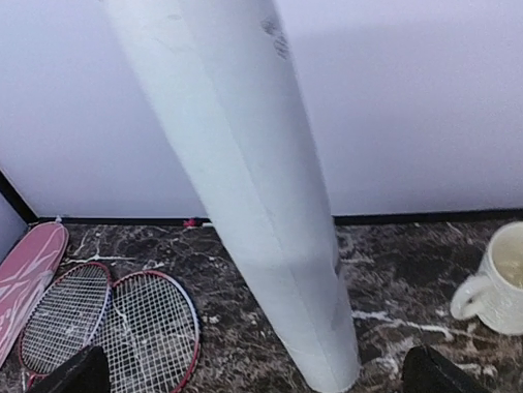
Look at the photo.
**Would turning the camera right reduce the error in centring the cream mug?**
yes

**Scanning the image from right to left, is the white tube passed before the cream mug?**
no

